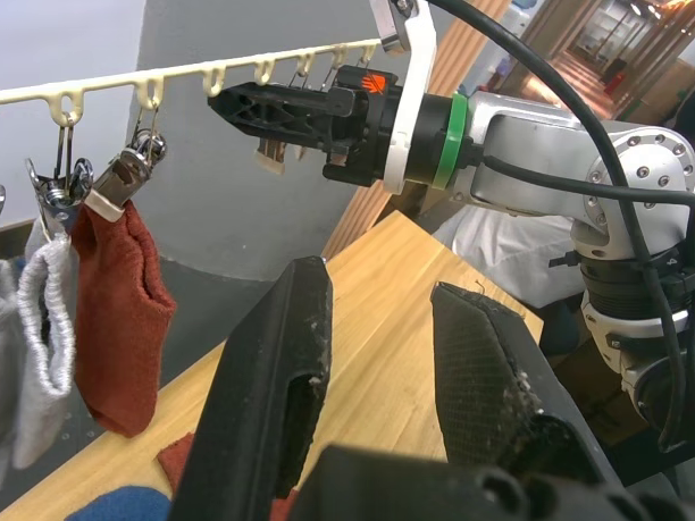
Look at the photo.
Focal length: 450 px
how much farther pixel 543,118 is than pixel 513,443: 154 mm
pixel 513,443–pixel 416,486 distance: 24 mm
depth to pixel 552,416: 61 mm
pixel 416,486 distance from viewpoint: 45 mm
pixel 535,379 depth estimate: 66 mm
